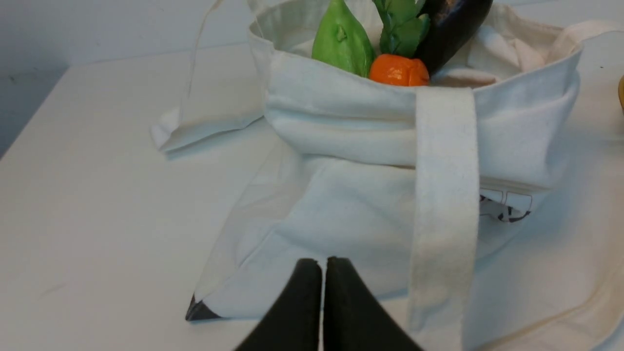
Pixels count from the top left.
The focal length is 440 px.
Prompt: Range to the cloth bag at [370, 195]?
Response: around 21.3 cm

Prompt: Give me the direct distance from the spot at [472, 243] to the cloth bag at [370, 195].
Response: around 5.3 cm

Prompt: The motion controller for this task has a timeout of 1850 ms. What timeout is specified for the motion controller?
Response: The specified motion controller timeout is 1850 ms.

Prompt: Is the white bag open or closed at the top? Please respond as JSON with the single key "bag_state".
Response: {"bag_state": "open"}

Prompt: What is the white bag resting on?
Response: A white surface

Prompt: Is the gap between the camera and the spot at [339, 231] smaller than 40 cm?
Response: yes

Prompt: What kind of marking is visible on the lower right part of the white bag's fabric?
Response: There is a dark printed marking that is partly hidden by the folds and the strap.

